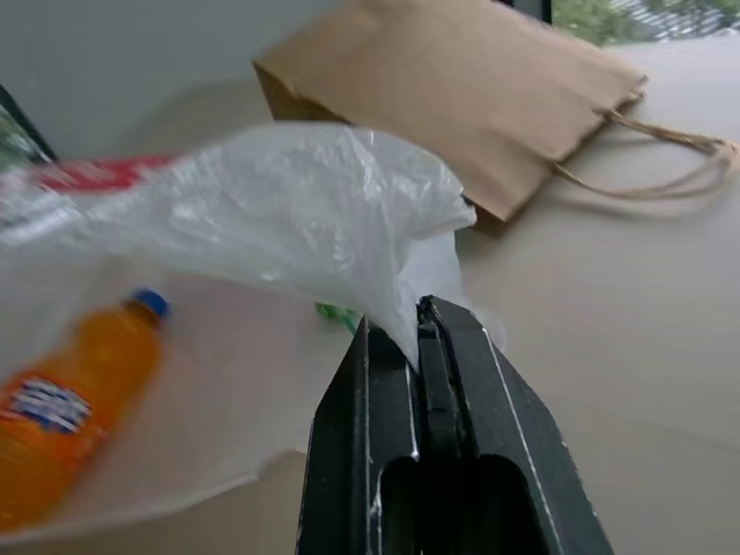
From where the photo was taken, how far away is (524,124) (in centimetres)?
35.4

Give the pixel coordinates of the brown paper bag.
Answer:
(463, 94)

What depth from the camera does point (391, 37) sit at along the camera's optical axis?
37.8 centimetres

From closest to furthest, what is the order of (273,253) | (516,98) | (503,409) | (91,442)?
(503,409), (273,253), (91,442), (516,98)

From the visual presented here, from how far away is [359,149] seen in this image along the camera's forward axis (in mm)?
107

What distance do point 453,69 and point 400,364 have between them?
0.36 meters

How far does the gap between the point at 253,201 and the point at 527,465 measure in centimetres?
7.6

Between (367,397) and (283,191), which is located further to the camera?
(283,191)

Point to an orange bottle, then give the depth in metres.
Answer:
(73,399), 0.237 metres

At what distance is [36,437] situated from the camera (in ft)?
0.72

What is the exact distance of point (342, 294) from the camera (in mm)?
80

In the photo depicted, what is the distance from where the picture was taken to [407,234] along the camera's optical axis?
9.3 cm

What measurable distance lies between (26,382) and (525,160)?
342mm

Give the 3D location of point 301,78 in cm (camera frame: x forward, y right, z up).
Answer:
(35.0, -4.8, 15.4)

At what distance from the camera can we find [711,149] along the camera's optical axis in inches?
12.95

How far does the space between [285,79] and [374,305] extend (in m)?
0.32

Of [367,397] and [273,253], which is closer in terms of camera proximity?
[367,397]

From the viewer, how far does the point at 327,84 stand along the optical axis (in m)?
0.34

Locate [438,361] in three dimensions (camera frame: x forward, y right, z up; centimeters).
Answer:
(6.8, 1.1, -1.2)
